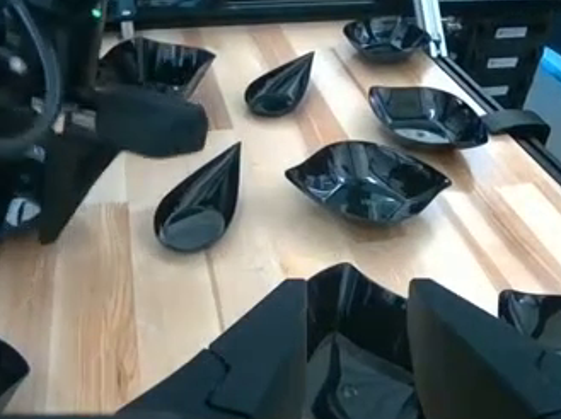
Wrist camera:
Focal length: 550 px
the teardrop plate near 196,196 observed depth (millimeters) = 356
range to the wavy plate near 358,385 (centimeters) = 27.1
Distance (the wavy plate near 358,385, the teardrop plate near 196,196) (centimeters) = 16.0
